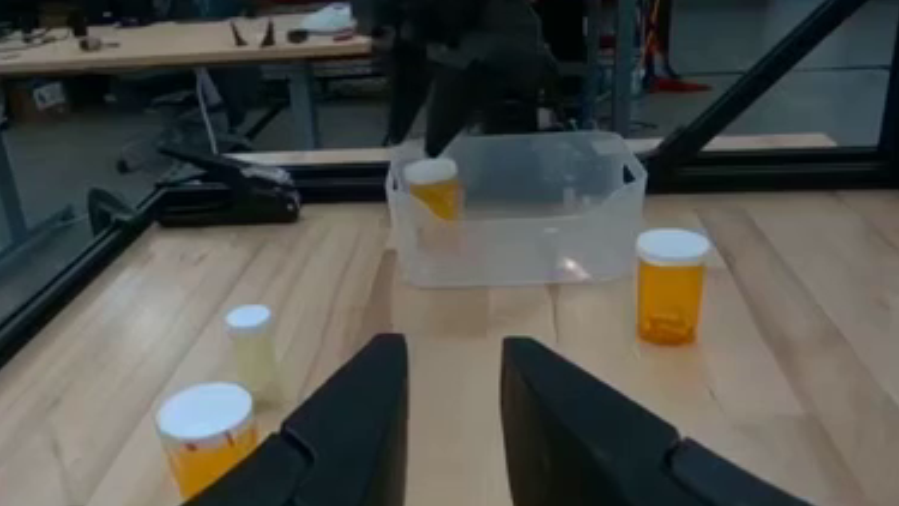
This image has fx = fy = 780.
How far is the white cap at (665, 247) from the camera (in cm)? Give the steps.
Real span ~ 4.5 cm
Endpoints: (636, 247), (708, 247)
Apparent span = 708 - 636 = 72 px
Distance = focal length * real span / apparent span = 780 * 4.5 / 72 = 48.8 cm
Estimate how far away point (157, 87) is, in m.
4.59
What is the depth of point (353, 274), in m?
0.64
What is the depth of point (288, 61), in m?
2.15
